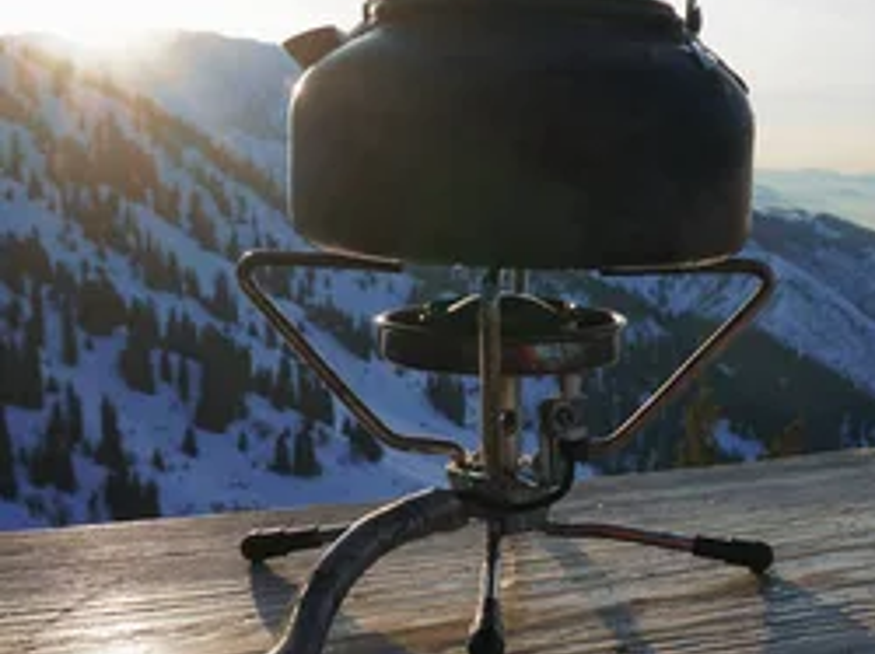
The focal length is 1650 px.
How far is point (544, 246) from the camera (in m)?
0.469
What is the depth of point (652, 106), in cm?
48.0
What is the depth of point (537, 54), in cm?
46.9
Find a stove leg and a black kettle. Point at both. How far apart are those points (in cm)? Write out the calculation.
Stove leg: pixel (659, 540), depth ≈ 63.5 cm
Black kettle: pixel (519, 106), depth ≈ 46.5 cm
Gap across the image ≈ 15.4 cm
Depth gap = 63.5 - 46.5 = 17.0 cm
Straight-line distance = √(gap across the image² + depth gap²) = √(15.4² + 17.0²) = 22.9 cm
